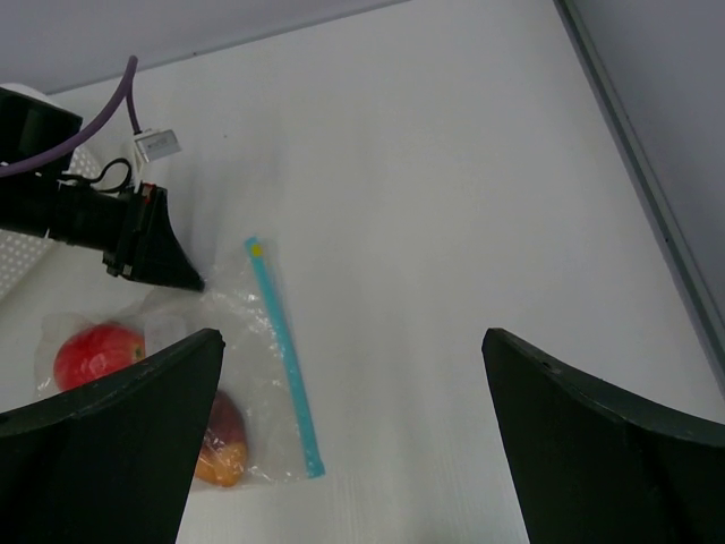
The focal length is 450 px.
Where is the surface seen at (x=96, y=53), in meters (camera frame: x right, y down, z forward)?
(-0.419, -0.350, 0.691)

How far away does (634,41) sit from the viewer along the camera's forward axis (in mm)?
489

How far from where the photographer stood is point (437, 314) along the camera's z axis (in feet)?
1.49

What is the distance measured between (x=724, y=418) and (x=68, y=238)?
1.956 feet

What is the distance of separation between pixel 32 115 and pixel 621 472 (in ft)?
1.49

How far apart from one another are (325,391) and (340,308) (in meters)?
0.09

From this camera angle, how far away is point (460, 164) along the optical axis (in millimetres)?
517

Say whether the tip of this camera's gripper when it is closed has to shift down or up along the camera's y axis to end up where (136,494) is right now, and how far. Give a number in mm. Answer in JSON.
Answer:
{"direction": "down", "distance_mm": 26}

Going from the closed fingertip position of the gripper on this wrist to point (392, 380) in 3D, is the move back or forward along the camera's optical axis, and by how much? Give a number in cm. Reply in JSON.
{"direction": "forward", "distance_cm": 29.0}

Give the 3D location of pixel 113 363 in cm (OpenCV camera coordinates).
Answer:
(-24.1, 8.5, 42.7)

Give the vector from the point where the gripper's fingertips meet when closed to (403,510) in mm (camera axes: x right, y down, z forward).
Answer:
(41, 189, 244)

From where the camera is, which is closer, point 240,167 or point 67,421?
point 67,421

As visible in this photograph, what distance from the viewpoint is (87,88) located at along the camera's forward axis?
2.345ft

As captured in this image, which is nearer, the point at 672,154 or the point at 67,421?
the point at 67,421

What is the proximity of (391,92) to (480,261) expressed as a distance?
0.874 feet

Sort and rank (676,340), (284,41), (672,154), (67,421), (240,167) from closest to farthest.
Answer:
(67,421), (676,340), (672,154), (240,167), (284,41)

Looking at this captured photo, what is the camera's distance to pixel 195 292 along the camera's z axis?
0.52 m

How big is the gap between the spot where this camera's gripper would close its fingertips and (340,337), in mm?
321

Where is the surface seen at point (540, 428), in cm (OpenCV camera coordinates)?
(4.2, 3.6, 10.4)

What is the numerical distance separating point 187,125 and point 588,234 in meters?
0.54

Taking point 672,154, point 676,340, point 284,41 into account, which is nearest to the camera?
point 676,340

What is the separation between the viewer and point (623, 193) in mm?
466

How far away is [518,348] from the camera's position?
0.12m

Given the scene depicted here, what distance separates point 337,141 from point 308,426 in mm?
346

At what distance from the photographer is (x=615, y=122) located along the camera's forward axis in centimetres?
50.7

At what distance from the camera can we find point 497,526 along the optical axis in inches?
14.74

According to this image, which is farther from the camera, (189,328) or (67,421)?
(189,328)
